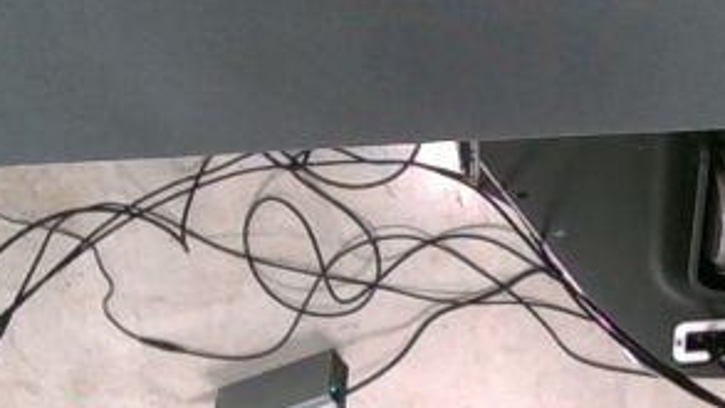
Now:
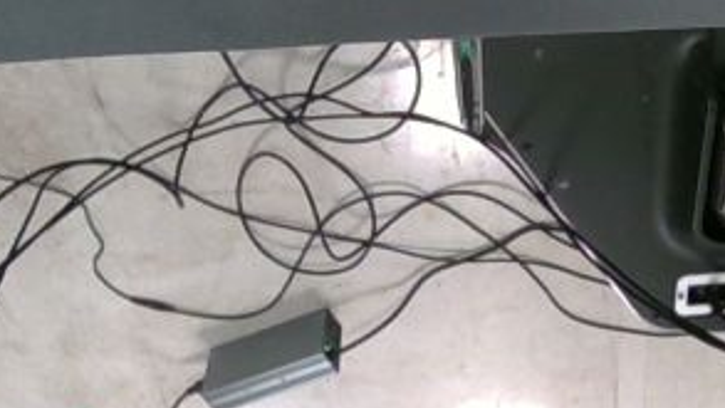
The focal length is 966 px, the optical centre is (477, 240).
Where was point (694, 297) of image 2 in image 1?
[692, 344]
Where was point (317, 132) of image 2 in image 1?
[322, 177]
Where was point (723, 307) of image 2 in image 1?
[722, 354]
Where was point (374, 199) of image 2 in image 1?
[379, 242]
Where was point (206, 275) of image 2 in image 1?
[214, 316]
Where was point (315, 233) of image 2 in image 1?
[320, 276]
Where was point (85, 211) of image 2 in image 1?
[95, 253]
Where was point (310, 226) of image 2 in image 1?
[315, 269]
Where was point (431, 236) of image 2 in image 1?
[436, 278]
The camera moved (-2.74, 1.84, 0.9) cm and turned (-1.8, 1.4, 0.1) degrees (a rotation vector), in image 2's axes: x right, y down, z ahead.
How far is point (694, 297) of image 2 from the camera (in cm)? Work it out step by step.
Match in image 1: (692, 344)
Lens distortion: small
Corrected for the turn = (692, 344) rotated by (1.8, -1.4, -0.1) degrees = (667, 313)
Disparity in x = 667 − 694 = -27 px
Pixels from centre = 667 − 477 = 190 px
Depth = (focal length × move right − pixels from centre × move ahead) ÷ disparity = (966 × (-2.74) − 190 × 0.9) ÷ (-27) = (-2646.84 − 171) ÷ (-27) = -2817.84 ÷ (-27) = 104.4 cm
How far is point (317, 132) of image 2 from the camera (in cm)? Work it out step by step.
Match in image 1: (322, 177)
Lens distortion: small
Corrected for the turn = (322, 177) rotated by (1.8, -1.4, -0.1) degrees = (297, 146)
Disparity in x = 297 − 317 = -20 px
Pixels from centre = 297 − 477 = -180 px
Depth = (focal length × move right − pixels from centre × move ahead) ÷ disparity = (966 × (-2.74) − (-180) × 0.9) ÷ (-20) = (-2646.84 − (-162)) ÷ (-20) = -2484.84 ÷ (-20) = 124.2 cm
